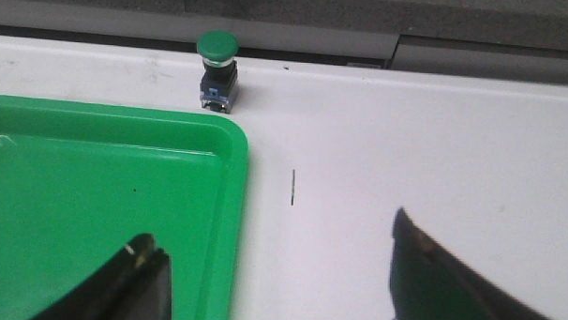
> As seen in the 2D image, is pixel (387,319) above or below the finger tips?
below
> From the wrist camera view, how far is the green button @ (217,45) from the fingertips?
~33 cm
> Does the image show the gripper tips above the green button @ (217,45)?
no
